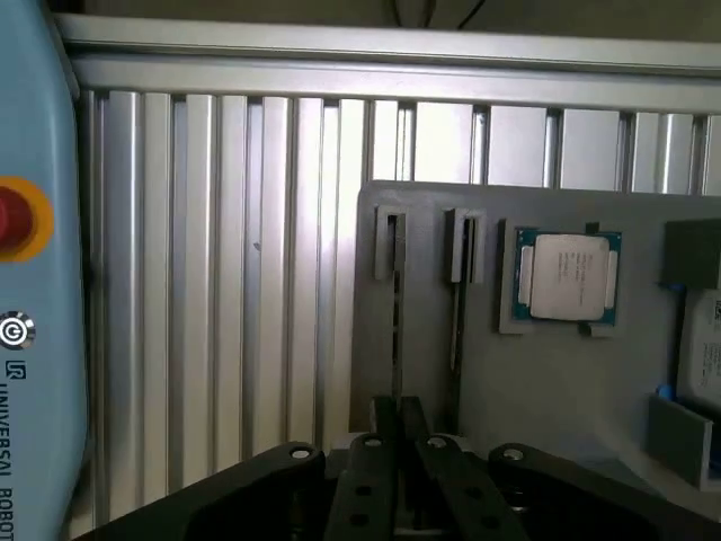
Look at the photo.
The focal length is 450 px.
Prompt: How far from the camera would you say the red button at [23, 214] is?
Response: 18.3 cm.

Prompt: Less than 10 cm between the lens and the grey fixture at [542, 382]? Write 1 for yes and 0 for no.
Response: 0

Prompt: how far away is the ram at [397, 321] from the camera in this shot
Response: 23.0 cm.

Prompt: How far back from the lens is the processor chip at [568, 276]?
Response: 21.7 cm.

Prompt: How far is the surface at [385, 219] from me, looking through this camera?
Response: 21.0 cm.

